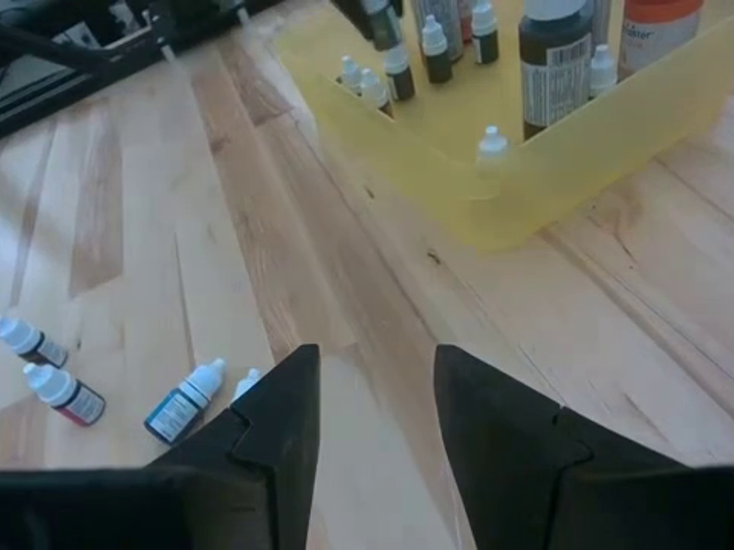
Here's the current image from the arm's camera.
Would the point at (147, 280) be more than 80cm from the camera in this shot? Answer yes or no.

No.

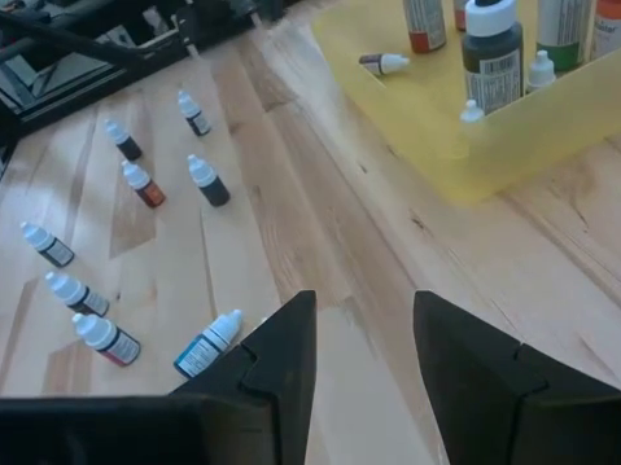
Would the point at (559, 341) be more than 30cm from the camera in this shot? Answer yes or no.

No.

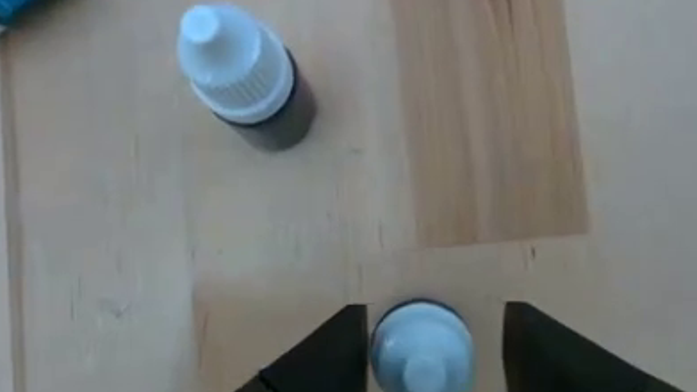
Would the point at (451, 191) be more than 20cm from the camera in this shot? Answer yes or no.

No.

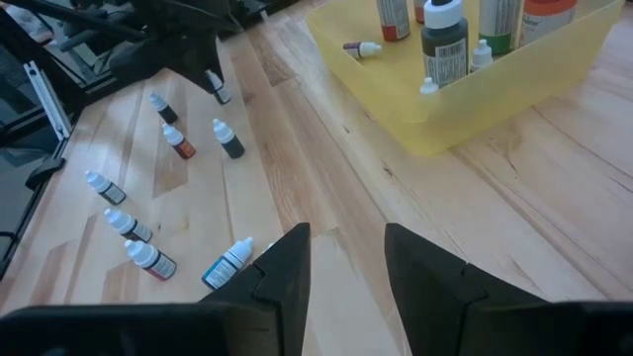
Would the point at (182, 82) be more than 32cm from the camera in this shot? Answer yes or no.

Yes.

